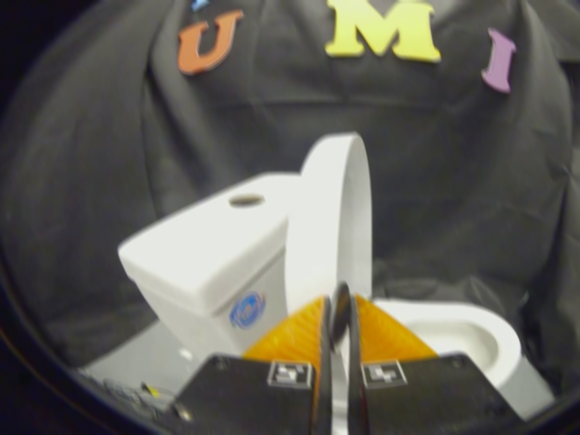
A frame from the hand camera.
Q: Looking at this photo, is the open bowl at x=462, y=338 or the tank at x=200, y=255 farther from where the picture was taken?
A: the open bowl
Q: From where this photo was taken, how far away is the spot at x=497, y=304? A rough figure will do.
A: 732 mm
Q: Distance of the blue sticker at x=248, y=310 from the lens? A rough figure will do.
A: 200 mm
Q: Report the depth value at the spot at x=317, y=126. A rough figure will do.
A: 785 mm
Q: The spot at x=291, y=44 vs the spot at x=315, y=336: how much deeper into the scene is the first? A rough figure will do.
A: 537 mm
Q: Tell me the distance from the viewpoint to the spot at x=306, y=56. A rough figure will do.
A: 650 mm
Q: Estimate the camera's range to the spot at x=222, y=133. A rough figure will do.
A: 891 mm
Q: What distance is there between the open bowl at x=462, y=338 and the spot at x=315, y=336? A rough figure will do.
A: 518 mm
